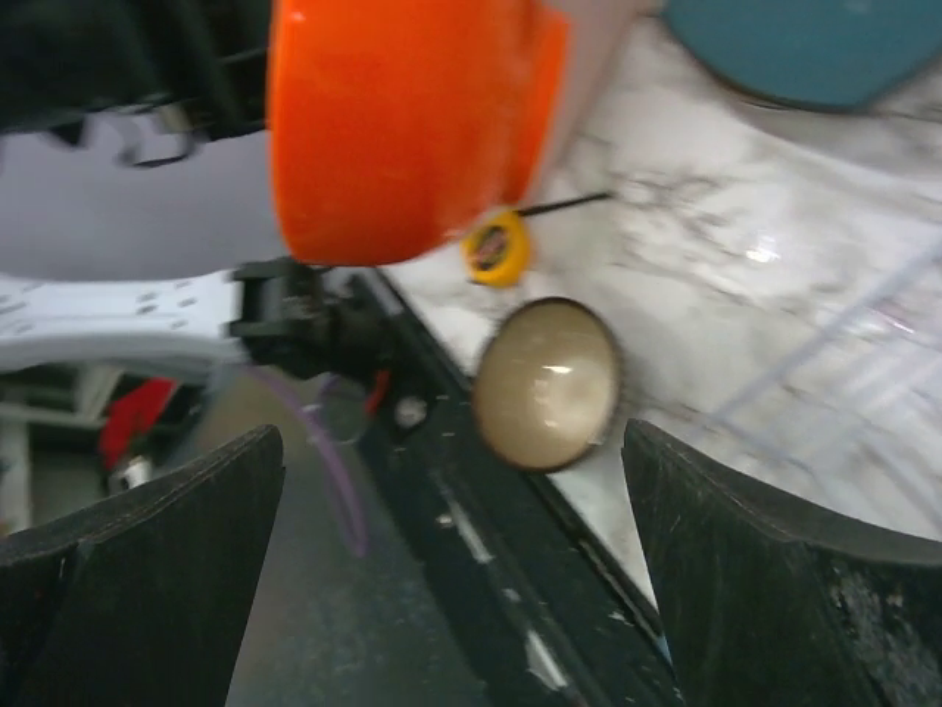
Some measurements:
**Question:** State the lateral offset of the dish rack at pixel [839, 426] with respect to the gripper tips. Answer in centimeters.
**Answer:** Right by 19.9cm

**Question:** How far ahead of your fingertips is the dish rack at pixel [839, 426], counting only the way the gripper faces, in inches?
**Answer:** 3.3in

